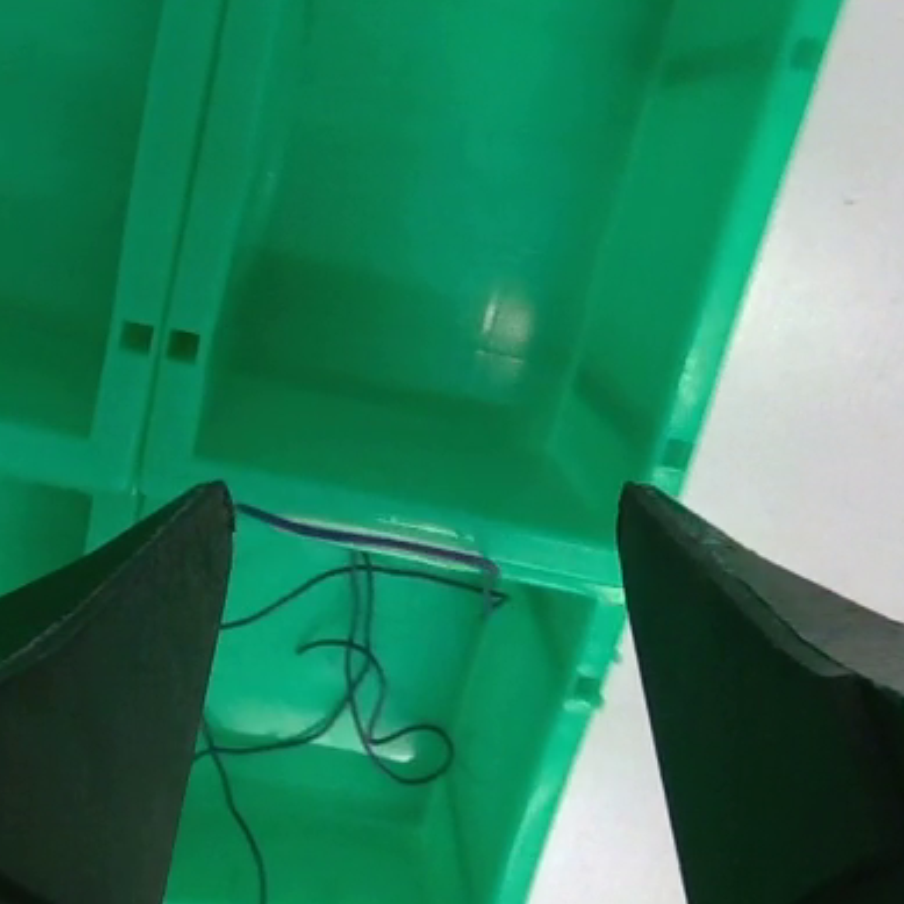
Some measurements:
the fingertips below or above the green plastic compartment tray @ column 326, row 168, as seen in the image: below
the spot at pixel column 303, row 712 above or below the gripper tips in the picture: below
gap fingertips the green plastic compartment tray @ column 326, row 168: 13.9 cm
